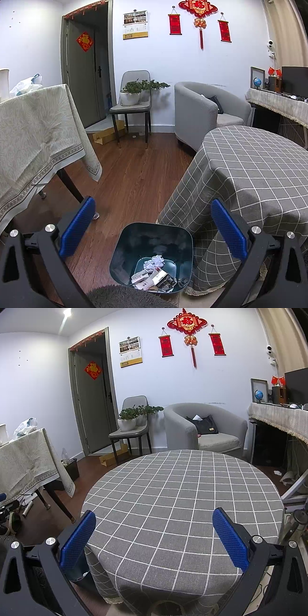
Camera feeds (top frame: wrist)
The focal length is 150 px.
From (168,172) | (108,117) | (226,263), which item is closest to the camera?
(226,263)

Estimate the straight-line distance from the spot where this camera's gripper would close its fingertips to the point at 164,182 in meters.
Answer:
0.918

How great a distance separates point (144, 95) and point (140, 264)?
1549mm

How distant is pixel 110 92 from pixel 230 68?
2278 mm

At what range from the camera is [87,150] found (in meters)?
0.544

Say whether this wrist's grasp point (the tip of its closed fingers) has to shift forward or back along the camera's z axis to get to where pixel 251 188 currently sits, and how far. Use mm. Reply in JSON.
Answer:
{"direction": "forward", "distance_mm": 86}

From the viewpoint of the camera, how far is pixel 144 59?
58.46 inches

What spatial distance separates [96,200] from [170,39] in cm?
182.2

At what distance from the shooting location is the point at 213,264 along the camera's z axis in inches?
9.65

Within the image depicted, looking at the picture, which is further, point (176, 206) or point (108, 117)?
point (108, 117)

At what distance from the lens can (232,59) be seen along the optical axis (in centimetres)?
132.1

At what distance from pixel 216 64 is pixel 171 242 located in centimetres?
182.4

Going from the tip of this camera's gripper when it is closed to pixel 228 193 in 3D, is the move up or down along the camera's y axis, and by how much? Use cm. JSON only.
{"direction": "down", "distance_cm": 4.0}

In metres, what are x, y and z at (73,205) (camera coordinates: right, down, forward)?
(-0.545, 0.341, 0.833)

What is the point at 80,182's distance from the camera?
1.042 metres

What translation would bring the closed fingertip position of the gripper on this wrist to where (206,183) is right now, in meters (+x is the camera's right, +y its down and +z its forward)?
(0.123, 0.029, 0.184)

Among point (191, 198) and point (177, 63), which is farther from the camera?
point (177, 63)

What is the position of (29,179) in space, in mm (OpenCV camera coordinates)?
(-343, 68, 287)

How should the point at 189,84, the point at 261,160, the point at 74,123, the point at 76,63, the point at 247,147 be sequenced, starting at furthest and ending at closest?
the point at 76,63 > the point at 189,84 > the point at 74,123 > the point at 247,147 > the point at 261,160

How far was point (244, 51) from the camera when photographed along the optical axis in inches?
48.48

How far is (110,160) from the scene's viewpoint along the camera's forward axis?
132.5cm

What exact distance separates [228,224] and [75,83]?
2.541 meters

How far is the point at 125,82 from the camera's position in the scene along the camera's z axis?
156.3cm

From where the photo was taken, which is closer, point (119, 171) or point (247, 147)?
point (247, 147)

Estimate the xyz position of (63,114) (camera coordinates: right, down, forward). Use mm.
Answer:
(-306, -136, 415)

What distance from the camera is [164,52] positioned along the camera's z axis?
4.661ft

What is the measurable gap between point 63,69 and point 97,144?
1.356 metres
